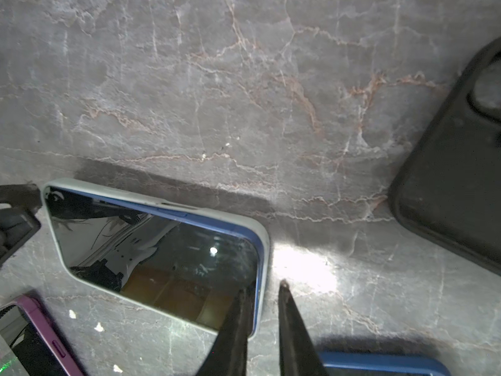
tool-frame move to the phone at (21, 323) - 21.7 centimeters left / 10.7 centimeters down / 5.8 centimeters forward
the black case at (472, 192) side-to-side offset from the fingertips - 8.7 centimeters right
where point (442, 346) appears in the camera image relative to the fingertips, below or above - Below
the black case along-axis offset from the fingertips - 1.3 centimeters
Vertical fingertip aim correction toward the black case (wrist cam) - Up
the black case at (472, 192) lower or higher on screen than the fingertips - Higher
